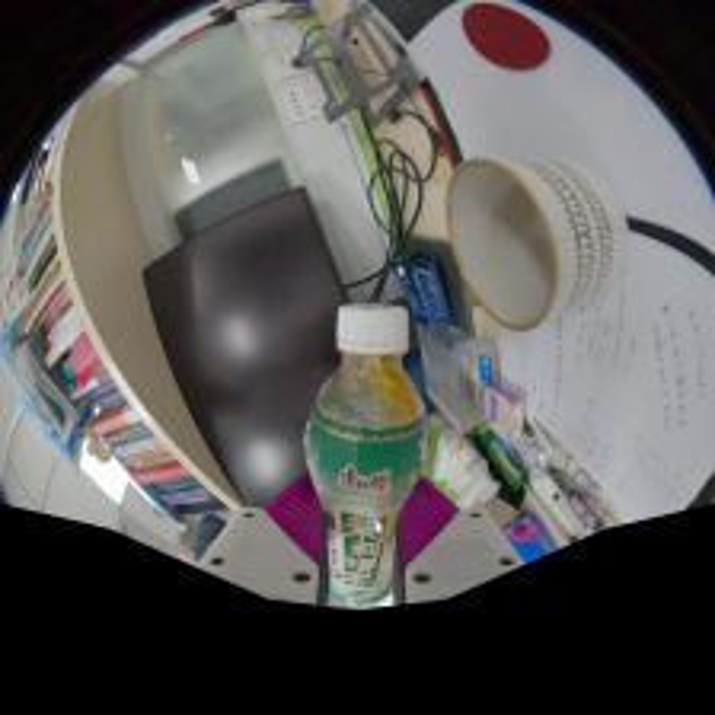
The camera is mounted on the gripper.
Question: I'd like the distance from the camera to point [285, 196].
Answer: 14.6 in

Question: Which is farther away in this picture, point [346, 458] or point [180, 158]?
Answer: point [180, 158]

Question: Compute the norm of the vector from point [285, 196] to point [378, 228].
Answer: 7.1 in

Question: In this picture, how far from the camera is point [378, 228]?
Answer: 18.5 in

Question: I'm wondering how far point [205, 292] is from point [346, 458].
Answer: 15.5 in

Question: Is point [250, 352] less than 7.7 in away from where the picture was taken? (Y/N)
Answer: N

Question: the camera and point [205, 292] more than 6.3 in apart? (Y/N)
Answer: Y

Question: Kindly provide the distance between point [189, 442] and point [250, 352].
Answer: 7.3 in

